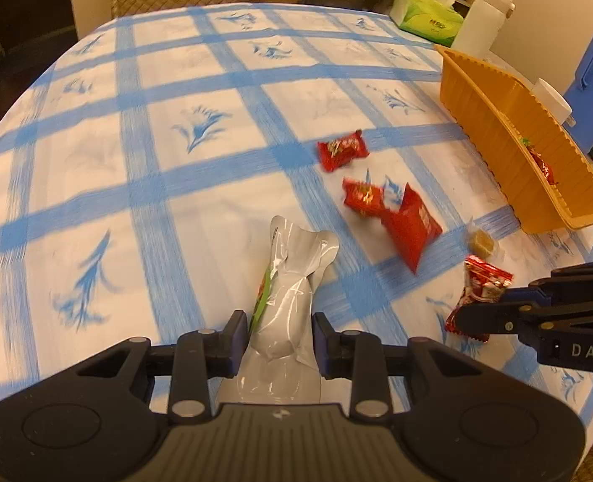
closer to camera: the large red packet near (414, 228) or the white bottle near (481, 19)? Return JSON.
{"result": "large red packet"}
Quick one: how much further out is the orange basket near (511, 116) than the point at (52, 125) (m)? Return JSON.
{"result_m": 0.174}
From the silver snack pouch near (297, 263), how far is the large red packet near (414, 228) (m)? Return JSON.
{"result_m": 0.082}
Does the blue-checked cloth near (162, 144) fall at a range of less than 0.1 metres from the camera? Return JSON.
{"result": false}
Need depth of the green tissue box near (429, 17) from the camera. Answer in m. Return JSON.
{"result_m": 0.454}
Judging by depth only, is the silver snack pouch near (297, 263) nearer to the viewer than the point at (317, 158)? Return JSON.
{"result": true}
